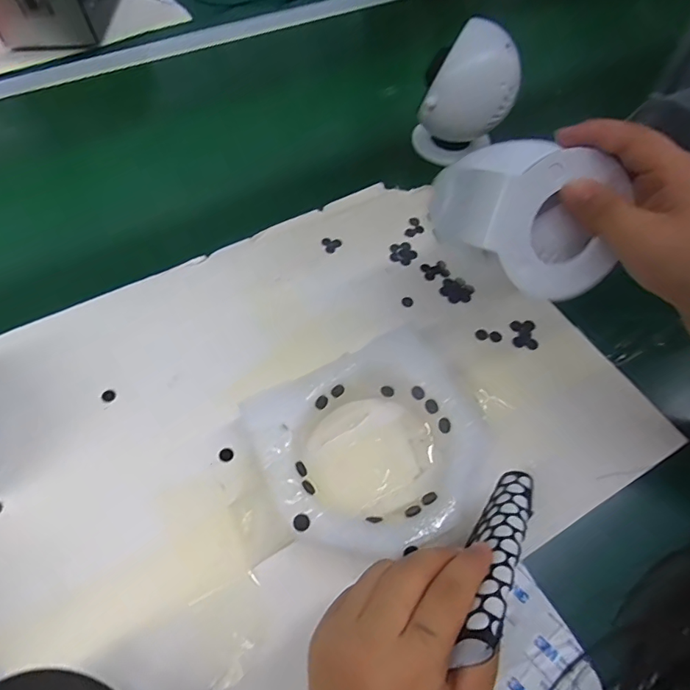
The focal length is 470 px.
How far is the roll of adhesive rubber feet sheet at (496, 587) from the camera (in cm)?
24.2
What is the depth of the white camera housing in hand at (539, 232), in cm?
28.5
